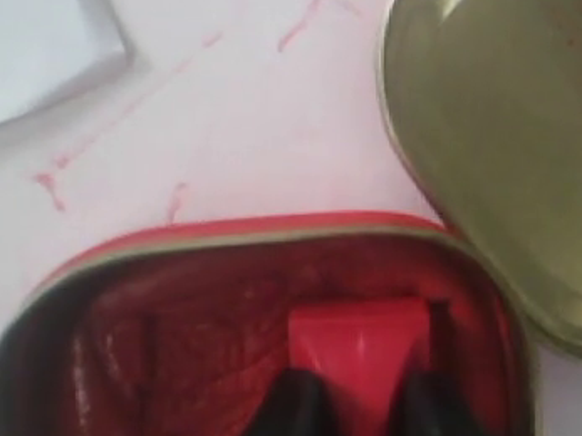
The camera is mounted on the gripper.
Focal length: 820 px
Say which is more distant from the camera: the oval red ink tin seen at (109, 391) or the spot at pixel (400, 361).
oval red ink tin seen at (109, 391)
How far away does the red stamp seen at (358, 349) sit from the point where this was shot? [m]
0.111
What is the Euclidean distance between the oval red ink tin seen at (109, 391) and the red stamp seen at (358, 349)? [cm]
4.3
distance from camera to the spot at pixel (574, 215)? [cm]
14.2
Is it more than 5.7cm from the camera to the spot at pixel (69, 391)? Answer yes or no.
yes
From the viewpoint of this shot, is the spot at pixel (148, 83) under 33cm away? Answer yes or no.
yes
